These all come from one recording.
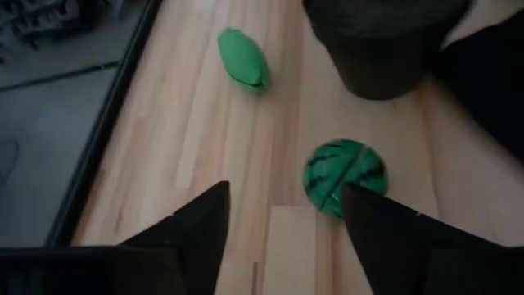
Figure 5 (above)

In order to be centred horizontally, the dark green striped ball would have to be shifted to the left.
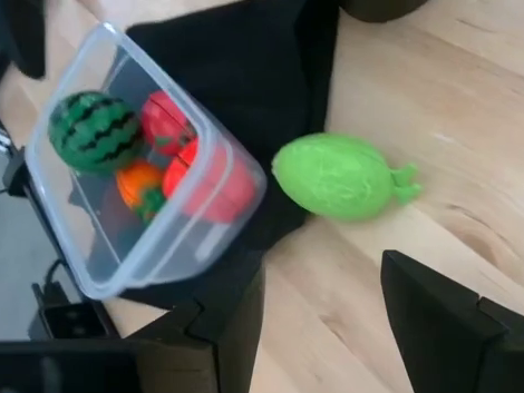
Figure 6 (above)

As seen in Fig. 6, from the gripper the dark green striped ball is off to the left.
